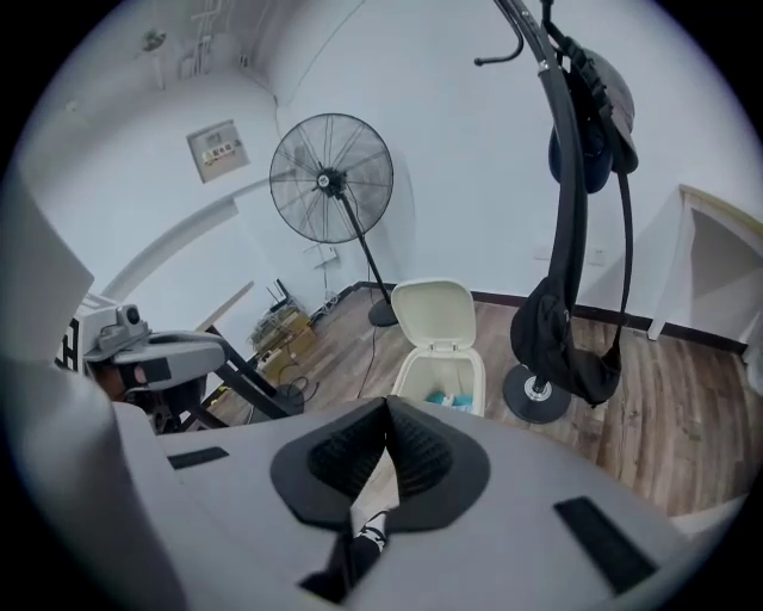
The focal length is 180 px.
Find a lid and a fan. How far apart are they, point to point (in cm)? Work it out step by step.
Lid: pixel (433, 308), depth ≈ 42.9 cm
Fan: pixel (332, 172), depth ≈ 94.4 cm
Gap across the image ≈ 94.2 cm
Depth gap = 94.4 − 42.9 = 51.5 cm
Straight-line distance = √(gap across the image² + depth gap²) = √(94.2² + 51.5²) = 107.4 cm
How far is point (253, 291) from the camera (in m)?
1.562
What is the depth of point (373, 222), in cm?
110.7
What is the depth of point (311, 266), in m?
1.863
